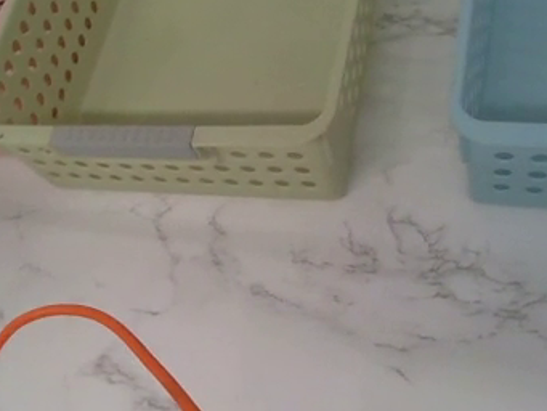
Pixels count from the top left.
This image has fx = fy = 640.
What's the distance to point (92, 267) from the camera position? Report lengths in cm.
37.7 cm
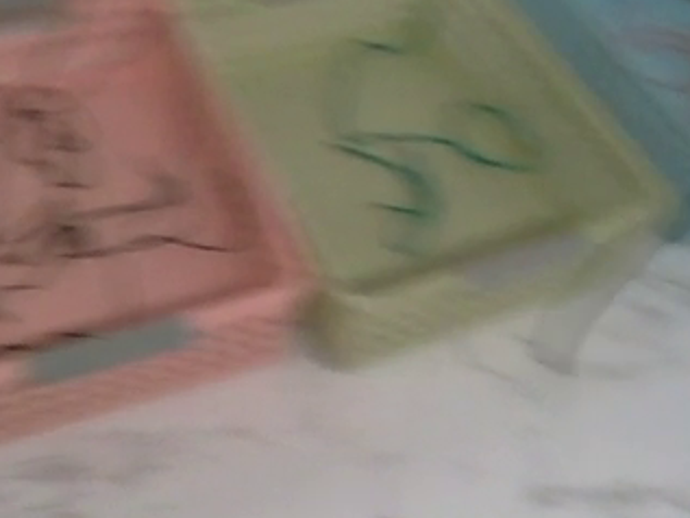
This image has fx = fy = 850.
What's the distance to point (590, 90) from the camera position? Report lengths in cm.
61.3 cm
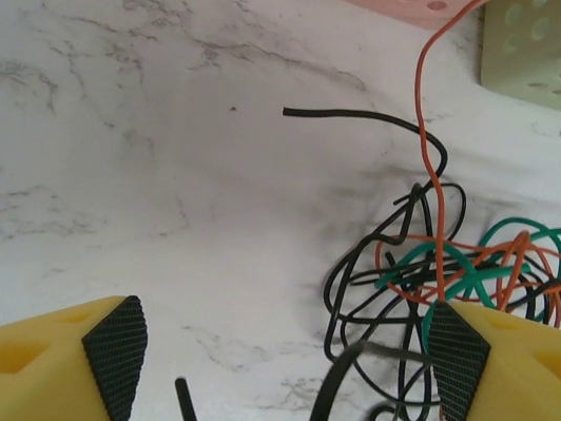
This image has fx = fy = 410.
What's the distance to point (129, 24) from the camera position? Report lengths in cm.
16.0 cm
